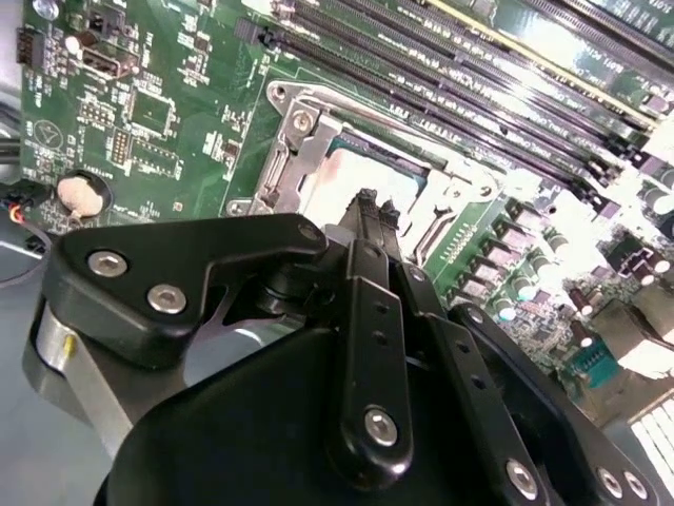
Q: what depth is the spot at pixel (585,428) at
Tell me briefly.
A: Depth: 9.0 cm.
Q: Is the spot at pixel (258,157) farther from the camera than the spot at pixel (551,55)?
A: yes
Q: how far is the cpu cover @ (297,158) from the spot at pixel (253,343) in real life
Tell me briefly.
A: About 11.9 cm apart.
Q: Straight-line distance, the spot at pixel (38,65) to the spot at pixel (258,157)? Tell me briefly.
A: Approximately 9.0 cm.
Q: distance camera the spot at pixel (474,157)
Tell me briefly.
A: Depth: 16.9 cm.
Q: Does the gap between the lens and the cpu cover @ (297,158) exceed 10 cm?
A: yes
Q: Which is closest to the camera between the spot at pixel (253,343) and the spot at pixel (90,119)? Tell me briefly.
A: Closer: the spot at pixel (90,119)
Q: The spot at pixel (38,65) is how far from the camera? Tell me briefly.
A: 16.0 cm from the camera.
